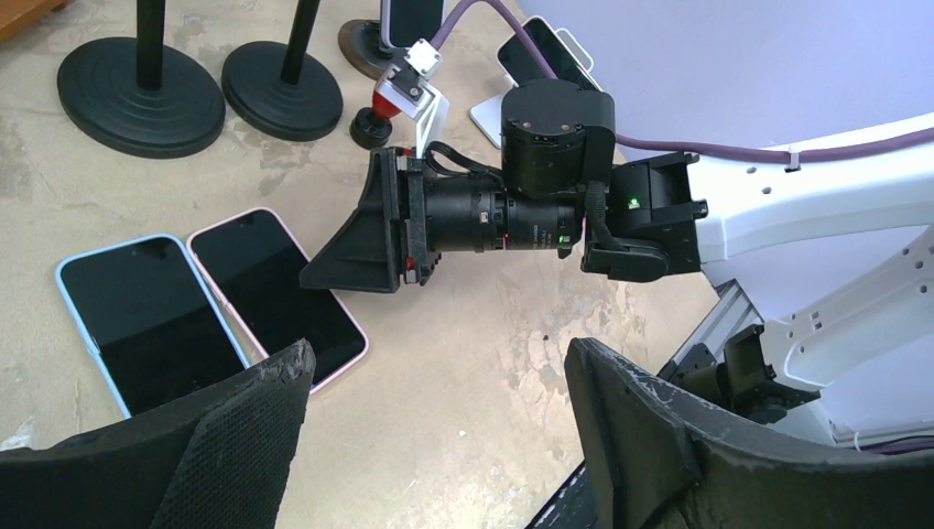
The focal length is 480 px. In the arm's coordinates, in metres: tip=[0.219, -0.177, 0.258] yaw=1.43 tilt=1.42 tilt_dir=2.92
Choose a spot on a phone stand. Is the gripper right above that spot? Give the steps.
Phone stand: pixel (141, 98)
Going straight down, the gripper lands at: (283, 468)
Gap right in the picture ≈ -0.168 m
Gap up in the picture ≈ 0.250 m
Picture right, in the arm's axes = (cos(yaw), sin(yaw)) = (cos(1.43), sin(1.43)) = (0.140, 0.990)
Picture up, in the arm's axes = (-sin(yaw), cos(yaw)) = (-0.990, 0.140)
Move = gap right × picture right + gap up × picture up = -0.168 × (0.140, 0.990) + 0.250 × (-0.990, 0.140) = (-0.271, -0.131) m
Target = tip + move = (0.219, -0.177) + (-0.271, -0.131) = (-0.052, -0.308) m
Distance to move = √((-0.271)² + (-0.131)²) = 0.301 m
Lined up (within 0.02 m)? 0.301 ≥ 0.02, so no
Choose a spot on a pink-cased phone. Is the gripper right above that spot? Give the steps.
Pink-cased phone: pixel (208, 280)
Going straight down, the gripper lands at: (283, 468)
Gap right in the picture ≈ -0.081 m
Gap up in the picture ≈ 0.118 m
Picture right, in the arm's axes = (cos(yaw), sin(yaw)) = (cos(1.43), sin(1.43)) = (0.140, 0.990)
Picture up, in the arm's axes = (-sin(yaw), cos(yaw)) = (-0.990, 0.140)
Move = gap right × picture right + gap up × picture up = -0.081 × (0.140, 0.990) + 0.118 × (-0.990, 0.140) = (-0.128, -0.064) m
Target = tip + move = (0.219, -0.177) + (-0.128, -0.064) = (0.091, -0.241) m
Distance to move = √((-0.128)² + (-0.064)²) = 0.143 m
Lined up (within 0.02 m)? 0.143 ≥ 0.02, so no
